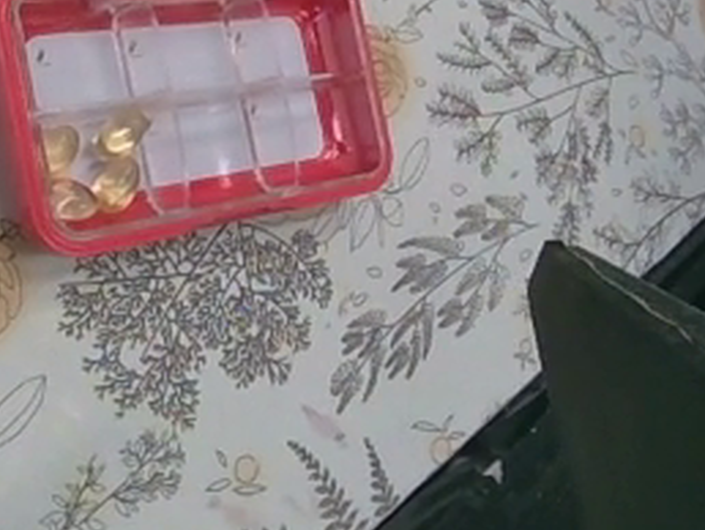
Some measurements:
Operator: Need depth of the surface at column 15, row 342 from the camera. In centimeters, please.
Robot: roughly 24.3 cm
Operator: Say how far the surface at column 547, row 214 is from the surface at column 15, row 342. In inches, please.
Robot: roughly 8.0 in
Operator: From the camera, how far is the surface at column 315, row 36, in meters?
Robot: roughly 0.305 m
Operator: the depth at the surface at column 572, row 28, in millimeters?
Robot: roughly 400 mm
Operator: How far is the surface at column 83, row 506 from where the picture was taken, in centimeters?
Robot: roughly 25.2 cm
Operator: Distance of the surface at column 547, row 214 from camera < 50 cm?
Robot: yes
